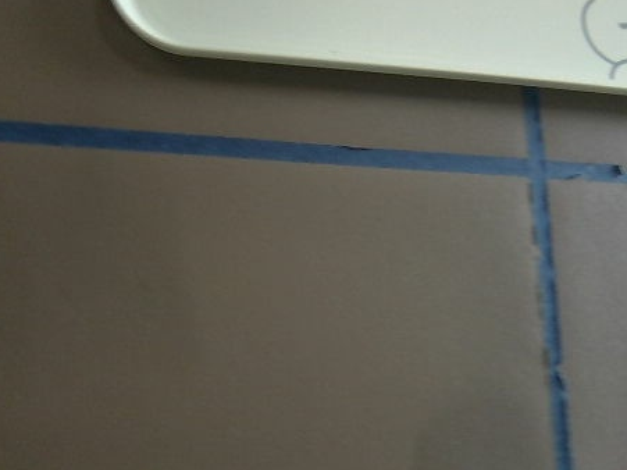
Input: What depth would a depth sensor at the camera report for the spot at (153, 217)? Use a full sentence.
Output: Looking through the camera, the spot at (153, 217) is about 29.9 cm away.
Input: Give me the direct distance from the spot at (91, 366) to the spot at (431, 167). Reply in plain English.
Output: Straight-line distance, the spot at (91, 366) to the spot at (431, 167): 18.8 cm.
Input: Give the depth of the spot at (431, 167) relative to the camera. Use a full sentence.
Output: The estimated depth of the spot at (431, 167) from the camera is 32.8 cm.
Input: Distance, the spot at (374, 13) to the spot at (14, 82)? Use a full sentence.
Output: From the spot at (374, 13) to the spot at (14, 82) it is 17.7 cm.
